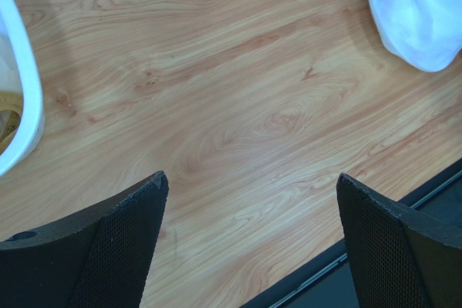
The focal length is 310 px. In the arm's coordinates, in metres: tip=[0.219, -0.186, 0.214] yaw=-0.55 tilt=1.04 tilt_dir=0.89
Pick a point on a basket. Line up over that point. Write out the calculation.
Basket: pixel (22, 74)
Where the gripper would land: (209, 184)
Error right in the image ≈ -0.156 m
Error up in the image ≈ 0.080 m
Image right, in the arm's axes = (cos(yaw), sin(yaw)) = (cos(-0.55), sin(-0.55)) = (0.853, -0.523)
Image up, in the arm's axes = (-sin(yaw), cos(yaw)) = (0.523, 0.853)
Move = error right × image right + error up × image up = -0.156 × (0.853, -0.523) + 0.080 × (0.523, 0.853) = (-0.091, 0.150) m
Goal = tip + move = (0.219, -0.186) + (-0.091, 0.150) = (0.128, -0.036) m
Length of the move = √((-0.091)² + 0.150²) = 0.175 m
Lined up to begin with (within 0.02 m)? 0.175 ≥ 0.02, so no
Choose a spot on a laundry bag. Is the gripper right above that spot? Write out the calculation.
Laundry bag: pixel (429, 16)
Where the gripper would land: (209, 184)
Error right in the image ≈ 0.243 m
Error up in the image ≈ 0.197 m
Image right, in the arm's axes = (cos(yaw), sin(yaw)) = (cos(-0.55), sin(-0.55)) = (0.853, -0.523)
Image up, in the arm's axes = (-sin(yaw), cos(yaw)) = (0.523, 0.853)
Move = error right × image right + error up × image up = 0.243 × (0.853, -0.523) + 0.197 × (0.523, 0.853) = (0.310, 0.041) m
Goal = tip + move = (0.219, -0.186) + (0.310, 0.041) = (0.529, -0.145) m
Length of the move = √(0.310² + 0.041²) = 0.313 m
Lined up (within 0.02 m)? 0.313 ≥ 0.02, so no
